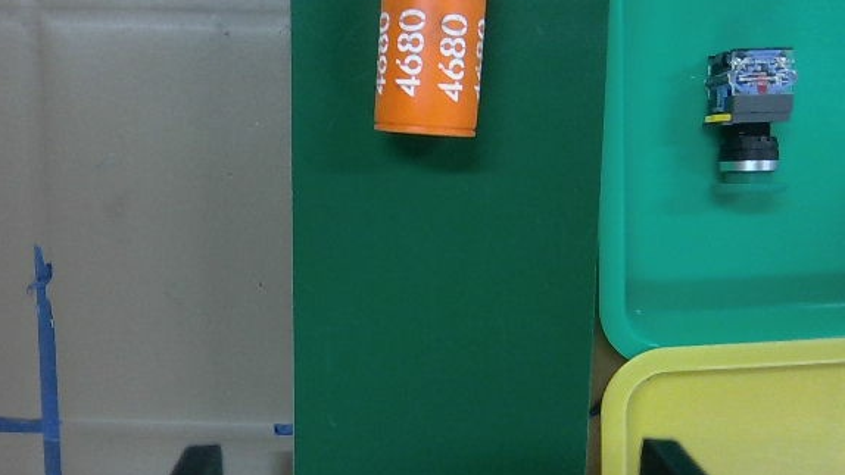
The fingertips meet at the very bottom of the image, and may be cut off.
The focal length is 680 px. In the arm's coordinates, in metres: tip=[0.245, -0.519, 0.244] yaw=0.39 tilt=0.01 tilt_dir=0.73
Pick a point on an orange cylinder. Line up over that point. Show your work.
Orange cylinder: pixel (430, 36)
Going straight down, the gripper lands at: (400, 299)
Offset right in the picture ≈ 0.013 m
Offset up in the picture ≈ 0.121 m
Picture right, in the arm's axes = (cos(yaw), sin(yaw)) = (cos(0.39), sin(0.39)) = (0.925, 0.380)
Picture up, in the arm's axes = (-sin(yaw), cos(yaw)) = (-0.380, 0.925)
Move = offset right × picture right + offset up × picture up = 0.013 × (0.925, 0.380) + 0.121 × (-0.380, 0.925) = (-0.034, 0.117) m
New position = tip + move = (0.245, -0.519) + (-0.034, 0.117) = (0.211, -0.402) m
Distance to move = √((-0.034)² + 0.117²) = 0.122 m
Lined up before the move (within 0.02 m)? 0.122 ≥ 0.02, so no
